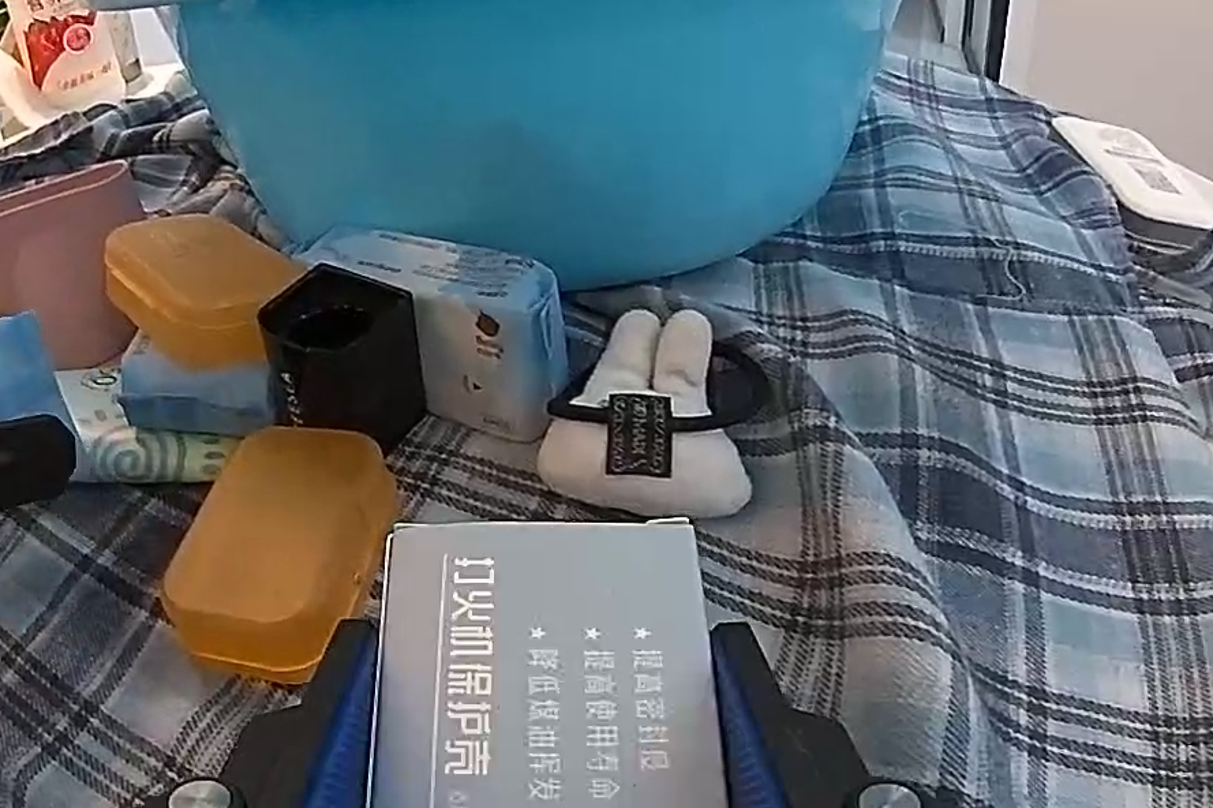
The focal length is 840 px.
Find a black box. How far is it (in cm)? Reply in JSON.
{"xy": [340, 355], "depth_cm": 18.1}
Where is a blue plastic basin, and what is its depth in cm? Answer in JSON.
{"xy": [545, 48], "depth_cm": 16.8}
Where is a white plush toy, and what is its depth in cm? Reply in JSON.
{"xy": [654, 421], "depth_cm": 17.7}
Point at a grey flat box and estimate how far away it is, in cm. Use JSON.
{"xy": [550, 744], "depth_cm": 10.0}
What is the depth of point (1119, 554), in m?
0.162
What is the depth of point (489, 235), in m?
0.215
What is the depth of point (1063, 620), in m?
0.153
